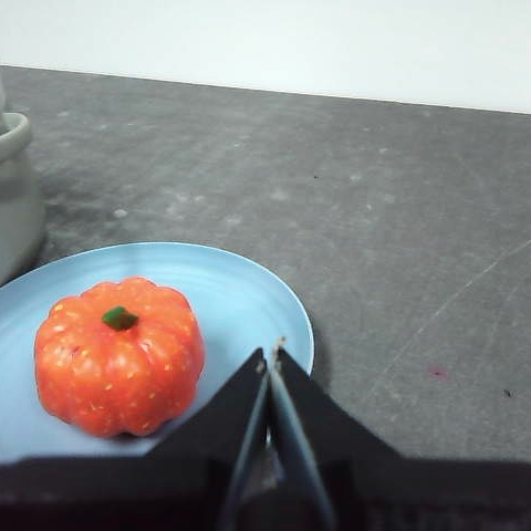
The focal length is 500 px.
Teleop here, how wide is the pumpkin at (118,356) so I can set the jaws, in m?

0.08 m

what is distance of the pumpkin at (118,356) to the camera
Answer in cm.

22 cm

